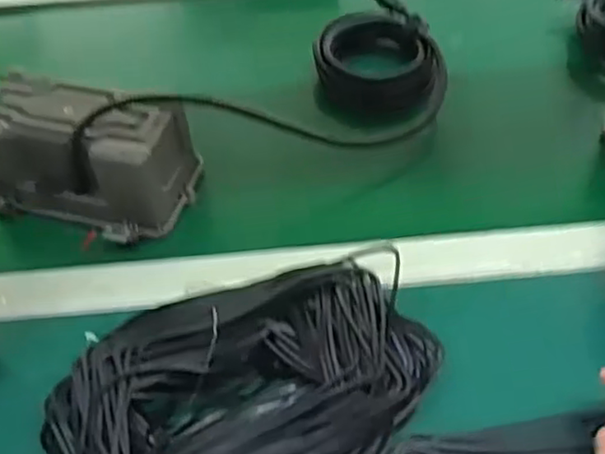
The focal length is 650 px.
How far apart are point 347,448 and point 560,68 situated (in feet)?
1.756

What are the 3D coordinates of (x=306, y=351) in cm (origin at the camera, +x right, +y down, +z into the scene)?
(0.2, 7.9, 40.9)

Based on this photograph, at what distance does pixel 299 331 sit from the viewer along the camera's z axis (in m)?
0.417

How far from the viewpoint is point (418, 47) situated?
65.2cm

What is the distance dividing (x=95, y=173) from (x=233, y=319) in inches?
6.74

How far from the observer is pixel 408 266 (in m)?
0.506

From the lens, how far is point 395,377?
1.277 ft

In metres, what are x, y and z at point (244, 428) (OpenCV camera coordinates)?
(-0.035, 0.120, 0.382)

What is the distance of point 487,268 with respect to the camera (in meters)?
0.501

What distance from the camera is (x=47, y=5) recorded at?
30.59 inches

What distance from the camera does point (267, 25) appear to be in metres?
0.878

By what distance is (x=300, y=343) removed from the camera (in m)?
0.413

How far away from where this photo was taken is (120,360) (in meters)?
0.389

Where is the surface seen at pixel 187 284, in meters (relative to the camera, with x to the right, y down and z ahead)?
(-0.088, 0.045, 0.498)

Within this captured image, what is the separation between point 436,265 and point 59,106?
1.053 feet

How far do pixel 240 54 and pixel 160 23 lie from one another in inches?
4.35
